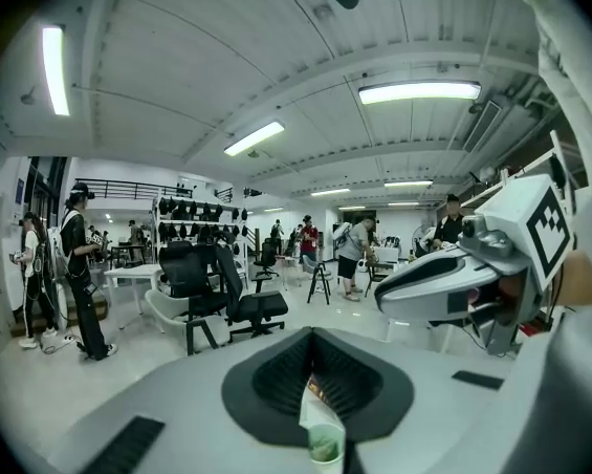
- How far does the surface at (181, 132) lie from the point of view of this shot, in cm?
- 207.8 cm
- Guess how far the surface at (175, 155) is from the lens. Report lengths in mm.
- 2736 mm
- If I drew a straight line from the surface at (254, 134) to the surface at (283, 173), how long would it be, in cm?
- 185.0 cm
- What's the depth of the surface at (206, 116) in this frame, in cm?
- 185.8 cm
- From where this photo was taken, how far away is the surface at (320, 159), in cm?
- 314.8 cm
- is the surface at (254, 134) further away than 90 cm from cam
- yes
